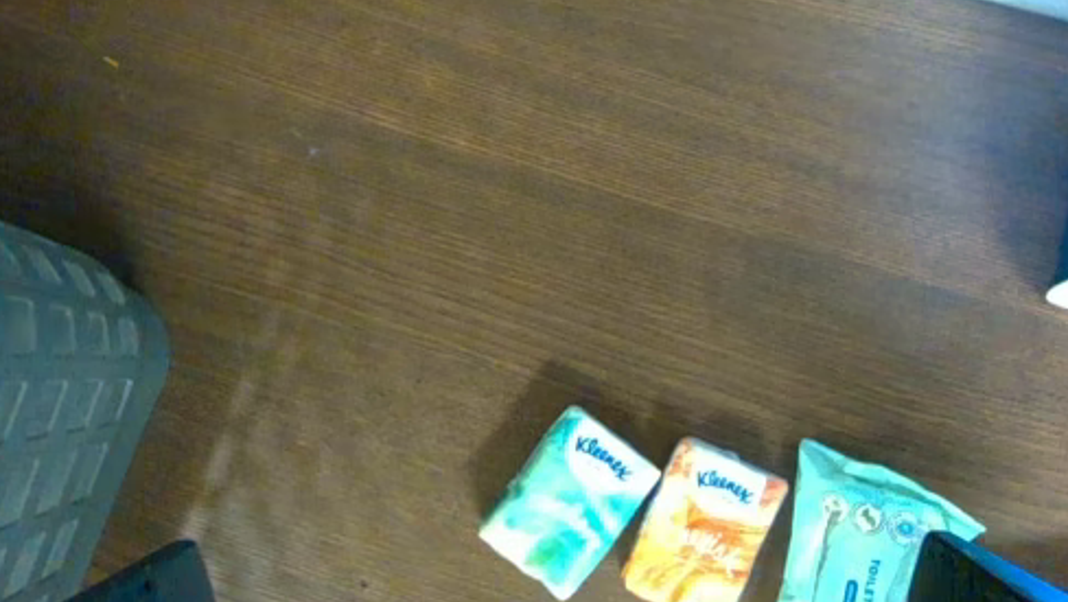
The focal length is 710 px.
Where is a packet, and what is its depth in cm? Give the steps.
Position in the image: (718, 500)
Edges: (648, 510), (754, 558)
Span in pixels = sqrt((754 - 648)^2 + (558 - 510)^2) = 116 px
Actual span ≈ 5.3 cm
Distance = focal length * actual span / span in pixels = 710 * 5.3 / 116 = 32.4 cm
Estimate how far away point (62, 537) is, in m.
0.318
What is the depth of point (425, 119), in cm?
37.6
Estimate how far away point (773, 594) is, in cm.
34.8
